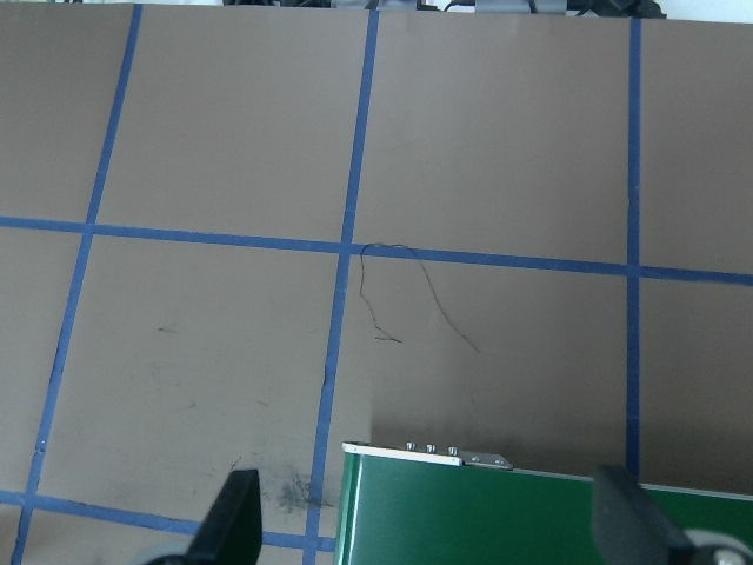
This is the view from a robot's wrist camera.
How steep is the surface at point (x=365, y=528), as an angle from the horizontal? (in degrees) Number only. 1
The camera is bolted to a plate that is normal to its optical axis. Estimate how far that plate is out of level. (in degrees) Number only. 13
